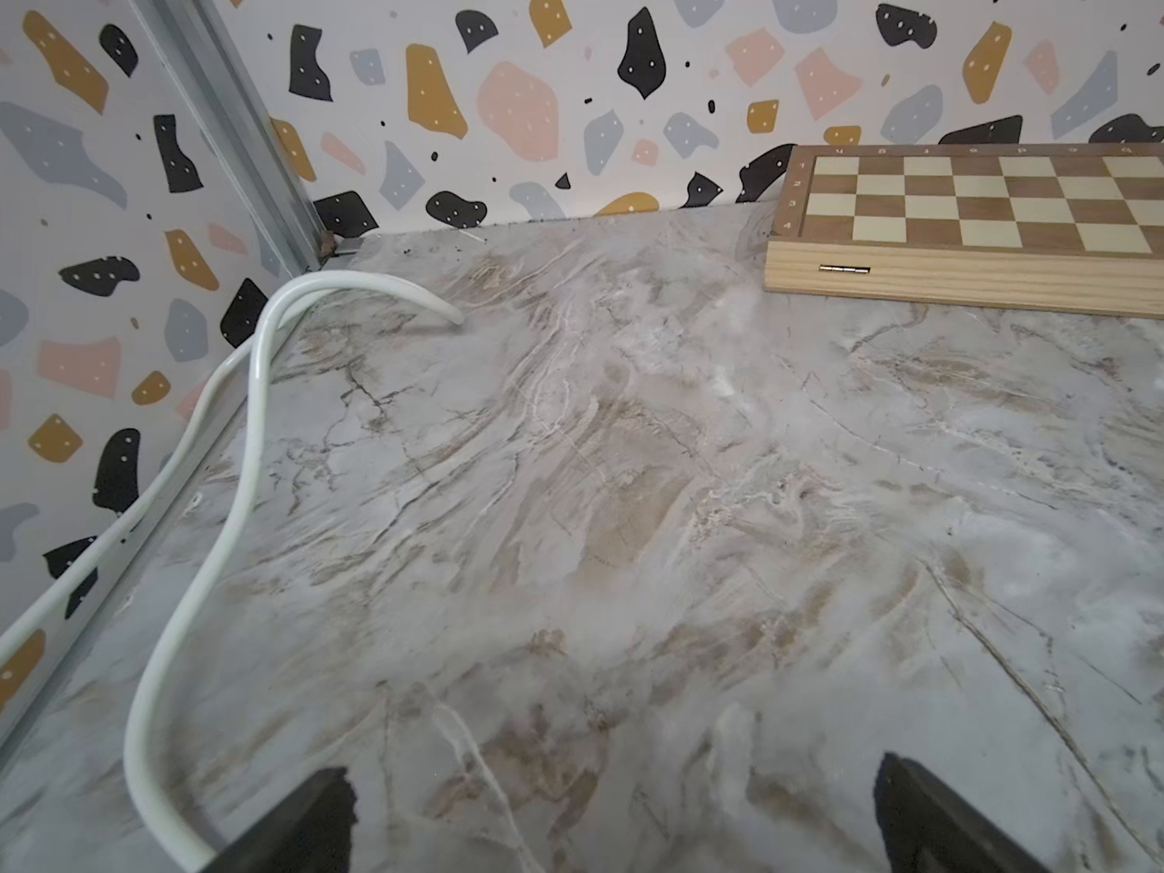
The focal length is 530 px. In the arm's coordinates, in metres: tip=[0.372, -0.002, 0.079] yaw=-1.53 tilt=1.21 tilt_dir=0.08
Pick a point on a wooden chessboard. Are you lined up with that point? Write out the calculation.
Wooden chessboard: pixel (1163, 230)
Going straight down, the gripper lands at: (639, 865)
Error right in the image: about 0.255 m
Error up in the image: about 0.227 m
Image right, in the arm's axes = (cos(yaw), sin(yaw)) = (cos(-1.53), sin(-1.53)) = (0.041, -0.999)
Image up, in the arm's axes = (-sin(yaw), cos(yaw)) = (0.999, 0.041)
Move = error right * image right + error up * image up = 0.255 * (0.041, -0.999) + 0.227 * (0.999, 0.041) = (0.237, -0.245) m
Target = tip + move = (0.372, -0.002) + (0.237, -0.245) = (0.609, -0.247) m
Distance to move = sqrt(0.237^2 + (-0.245)^2) = 0.341 m
Lined up (within 0.02 m)? 0.341 >= 0.02, so no
